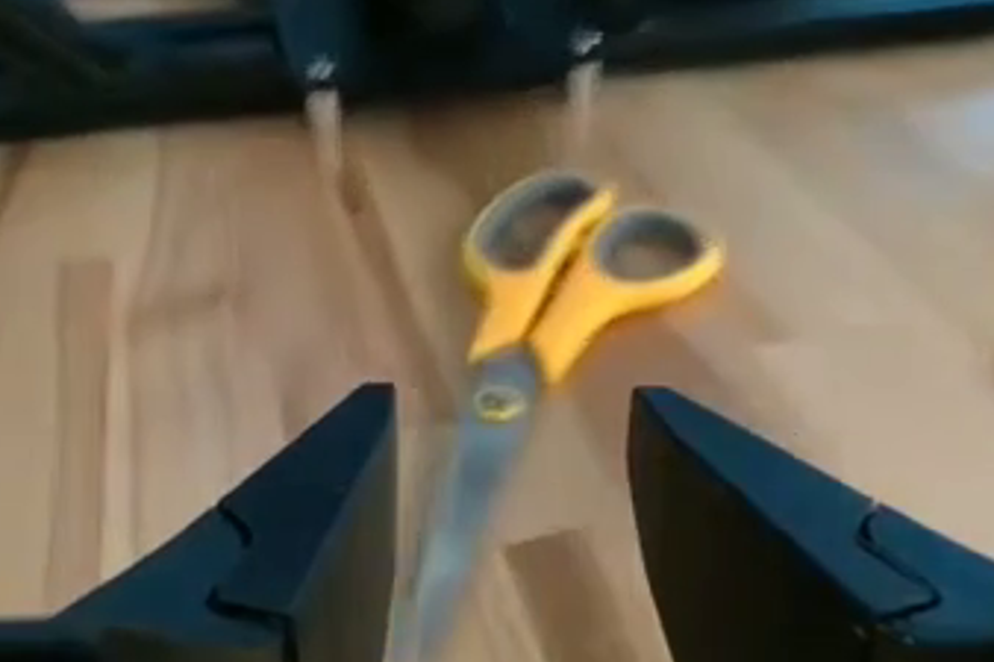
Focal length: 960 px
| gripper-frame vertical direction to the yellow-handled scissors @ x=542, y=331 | down |
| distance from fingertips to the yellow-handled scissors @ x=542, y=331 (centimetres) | 15.6 |
